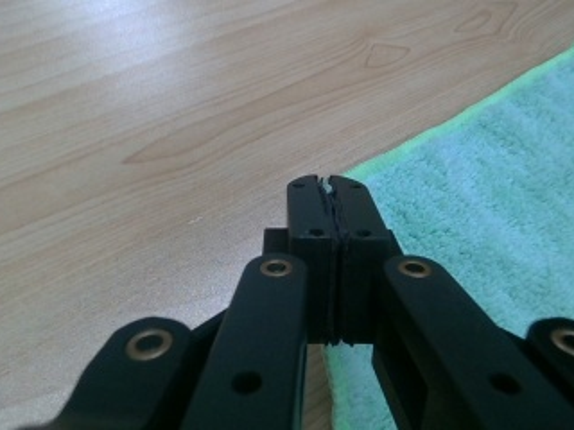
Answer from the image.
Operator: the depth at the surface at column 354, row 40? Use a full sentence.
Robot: The distance between the camera and the surface at column 354, row 40 comes out to 0.206 m.
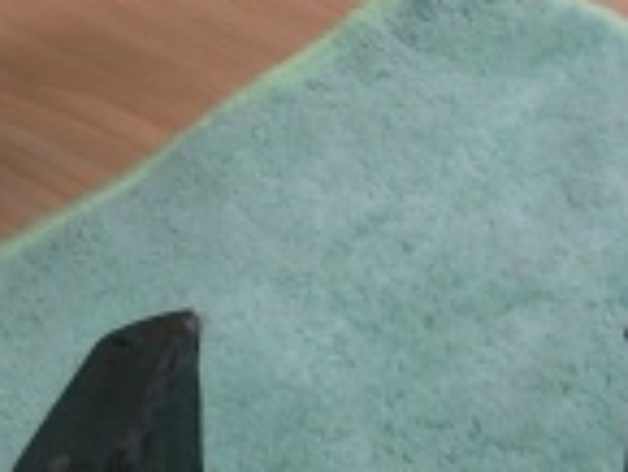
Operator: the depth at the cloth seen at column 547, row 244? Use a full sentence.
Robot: The distance between the camera and the cloth seen at column 547, row 244 comes out to 0.218 m.
